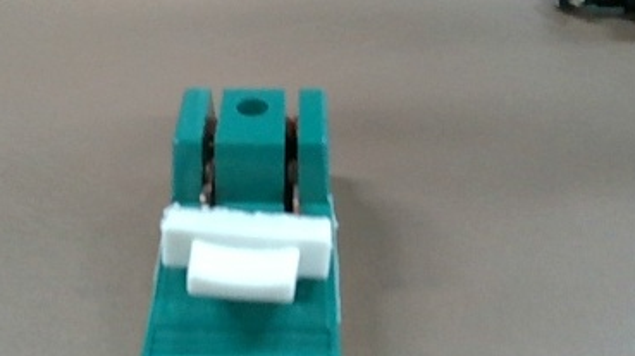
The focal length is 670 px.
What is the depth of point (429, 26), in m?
0.328
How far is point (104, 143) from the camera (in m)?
0.258
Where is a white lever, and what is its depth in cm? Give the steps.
Pixel: (246, 255)
Edge pixels: (160, 248), (329, 262)
Size in pixels = sqrt((329 - 160)**2 + (262 - 248)**2) = 170 px
Real size ~ 4.1 cm
Distance = focal length * real size / size in pixels = 670 * 4.1 / 170 = 16.2 cm
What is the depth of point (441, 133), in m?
0.259
